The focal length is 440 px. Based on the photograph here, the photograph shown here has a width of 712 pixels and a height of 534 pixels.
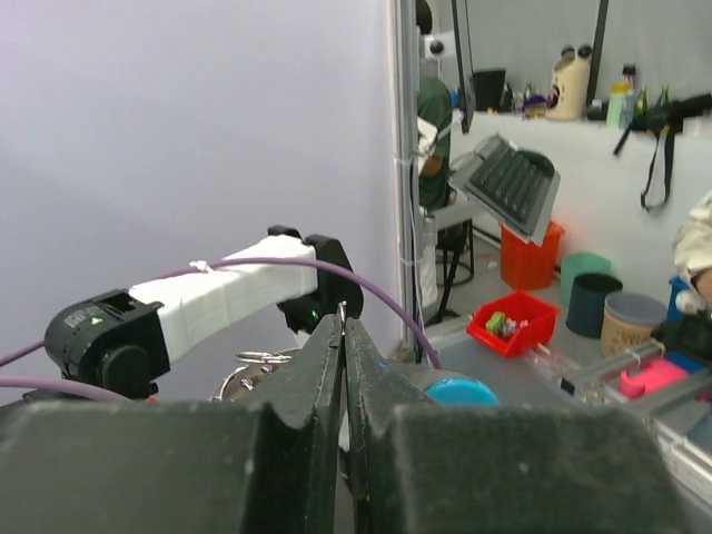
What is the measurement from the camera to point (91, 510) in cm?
2.9

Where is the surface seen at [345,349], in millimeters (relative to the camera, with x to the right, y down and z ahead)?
(-1, 20, 110)

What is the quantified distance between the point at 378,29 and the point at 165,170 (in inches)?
16.45

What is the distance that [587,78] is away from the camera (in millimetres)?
2512

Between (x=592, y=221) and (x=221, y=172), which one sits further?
(x=592, y=221)

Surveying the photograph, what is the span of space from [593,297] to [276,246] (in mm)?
2015

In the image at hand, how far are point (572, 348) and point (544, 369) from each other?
4.306 feet

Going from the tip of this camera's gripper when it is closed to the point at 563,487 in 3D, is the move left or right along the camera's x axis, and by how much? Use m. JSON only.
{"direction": "right", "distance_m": 0.017}

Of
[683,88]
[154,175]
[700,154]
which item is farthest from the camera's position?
[683,88]

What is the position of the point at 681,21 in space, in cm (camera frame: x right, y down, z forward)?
(161.2, -120.2, 208.6)

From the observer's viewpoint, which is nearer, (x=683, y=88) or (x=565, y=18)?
(x=683, y=88)

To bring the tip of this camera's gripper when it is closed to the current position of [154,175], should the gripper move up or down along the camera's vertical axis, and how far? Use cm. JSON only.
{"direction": "up", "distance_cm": 16.5}

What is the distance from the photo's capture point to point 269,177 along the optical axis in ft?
2.432

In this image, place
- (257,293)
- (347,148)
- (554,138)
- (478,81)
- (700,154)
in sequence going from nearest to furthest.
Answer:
(257,293) < (347,148) < (700,154) < (554,138) < (478,81)

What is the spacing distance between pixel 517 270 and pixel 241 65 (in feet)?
7.556

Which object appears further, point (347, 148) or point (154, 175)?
point (347, 148)

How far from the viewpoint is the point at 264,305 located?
1.421 ft

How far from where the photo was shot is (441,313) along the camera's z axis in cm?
216.5

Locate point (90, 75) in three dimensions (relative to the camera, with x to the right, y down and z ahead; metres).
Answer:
(-0.349, -0.265, 0.584)

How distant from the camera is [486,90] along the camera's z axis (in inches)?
126.22

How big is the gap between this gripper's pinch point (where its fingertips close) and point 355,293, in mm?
356

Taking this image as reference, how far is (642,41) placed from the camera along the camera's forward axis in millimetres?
2261

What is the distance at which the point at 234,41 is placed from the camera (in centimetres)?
64.1

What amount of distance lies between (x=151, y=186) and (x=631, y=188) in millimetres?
2353

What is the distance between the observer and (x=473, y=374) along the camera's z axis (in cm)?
93.3

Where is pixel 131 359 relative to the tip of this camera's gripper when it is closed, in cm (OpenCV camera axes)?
(-15.3, 4.6, 16.2)

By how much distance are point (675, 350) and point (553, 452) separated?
111.9cm
